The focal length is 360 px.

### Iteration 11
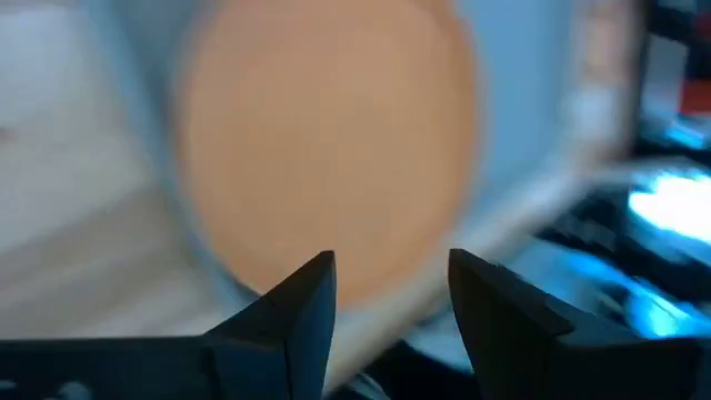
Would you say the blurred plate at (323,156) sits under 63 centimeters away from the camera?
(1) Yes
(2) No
(1) Yes

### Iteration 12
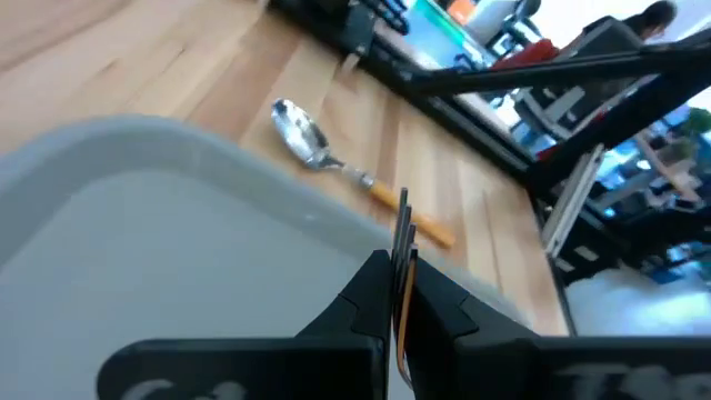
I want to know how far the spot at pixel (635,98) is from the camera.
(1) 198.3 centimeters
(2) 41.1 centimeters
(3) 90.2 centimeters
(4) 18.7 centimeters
(2) 41.1 centimeters
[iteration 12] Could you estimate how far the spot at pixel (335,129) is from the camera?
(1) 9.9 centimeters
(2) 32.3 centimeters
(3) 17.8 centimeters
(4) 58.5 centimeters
(2) 32.3 centimeters
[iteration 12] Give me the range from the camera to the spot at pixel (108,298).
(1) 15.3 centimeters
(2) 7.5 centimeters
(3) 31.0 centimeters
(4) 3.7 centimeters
(1) 15.3 centimeters
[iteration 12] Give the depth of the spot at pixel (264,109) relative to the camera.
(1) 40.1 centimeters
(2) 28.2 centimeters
(2) 28.2 centimeters
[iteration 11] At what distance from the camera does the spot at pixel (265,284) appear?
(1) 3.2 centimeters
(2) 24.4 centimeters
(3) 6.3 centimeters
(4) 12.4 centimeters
(2) 24.4 centimeters
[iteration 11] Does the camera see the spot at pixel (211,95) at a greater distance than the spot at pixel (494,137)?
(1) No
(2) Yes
(1) No
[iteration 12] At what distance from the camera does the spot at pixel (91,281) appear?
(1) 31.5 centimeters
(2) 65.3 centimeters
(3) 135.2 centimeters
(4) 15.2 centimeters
(4) 15.2 centimeters
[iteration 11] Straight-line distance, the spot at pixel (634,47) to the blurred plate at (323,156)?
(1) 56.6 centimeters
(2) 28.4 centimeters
(1) 56.6 centimeters
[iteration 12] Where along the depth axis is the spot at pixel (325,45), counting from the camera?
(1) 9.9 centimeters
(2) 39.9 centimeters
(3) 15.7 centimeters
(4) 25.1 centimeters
(2) 39.9 centimeters
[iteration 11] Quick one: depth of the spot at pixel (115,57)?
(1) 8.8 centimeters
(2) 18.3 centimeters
(2) 18.3 centimeters
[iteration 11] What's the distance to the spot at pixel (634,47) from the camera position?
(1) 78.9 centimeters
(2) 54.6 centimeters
(2) 54.6 centimeters
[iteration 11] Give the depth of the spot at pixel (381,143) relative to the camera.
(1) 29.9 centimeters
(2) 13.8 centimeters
(1) 29.9 centimeters
